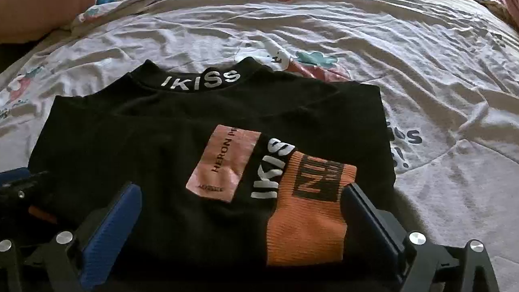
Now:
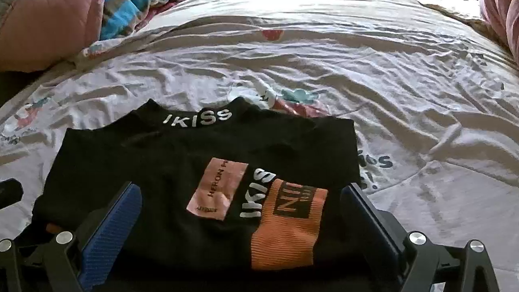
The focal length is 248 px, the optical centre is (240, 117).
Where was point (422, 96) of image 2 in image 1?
[446, 69]
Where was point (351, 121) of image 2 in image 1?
[376, 88]
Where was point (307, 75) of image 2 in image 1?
[324, 37]
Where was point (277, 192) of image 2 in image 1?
[297, 168]
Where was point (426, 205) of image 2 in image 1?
[458, 189]
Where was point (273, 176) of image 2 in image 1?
[292, 147]
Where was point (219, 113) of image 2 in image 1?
[225, 74]
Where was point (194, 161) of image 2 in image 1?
[196, 130]
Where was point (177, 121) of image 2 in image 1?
[177, 83]
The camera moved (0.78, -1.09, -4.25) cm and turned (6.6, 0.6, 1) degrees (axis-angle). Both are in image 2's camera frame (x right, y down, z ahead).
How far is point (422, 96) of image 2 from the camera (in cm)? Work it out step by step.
Same point in image 1: (446, 69)
Lens distortion: too large to triangulate
Estimated depth: about 30.3 cm
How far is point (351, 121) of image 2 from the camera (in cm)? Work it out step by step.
Same point in image 1: (376, 88)
Lens distortion: too large to triangulate
Estimated depth: about 27.3 cm
